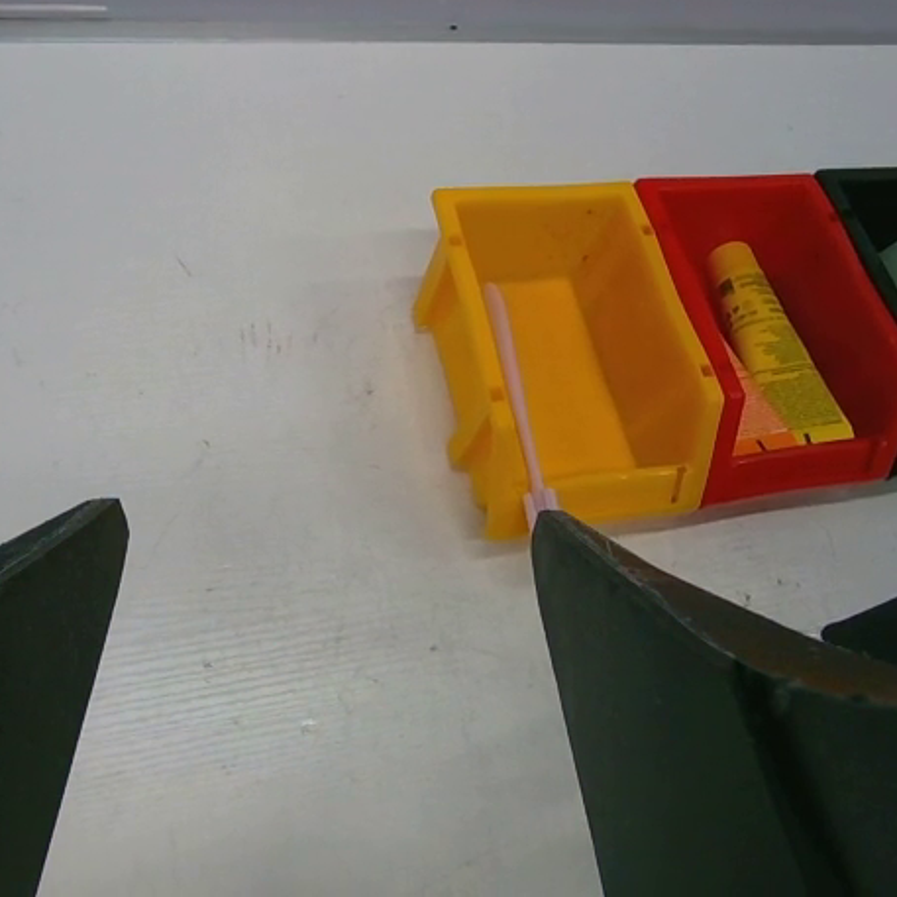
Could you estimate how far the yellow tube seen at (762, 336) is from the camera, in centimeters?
It's about 44.8 centimeters away.
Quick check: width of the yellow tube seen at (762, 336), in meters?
Maybe 0.033 meters.
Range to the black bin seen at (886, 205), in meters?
Looks like 0.484 meters.
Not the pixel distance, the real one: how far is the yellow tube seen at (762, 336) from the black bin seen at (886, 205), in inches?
Roughly 5.4 inches.
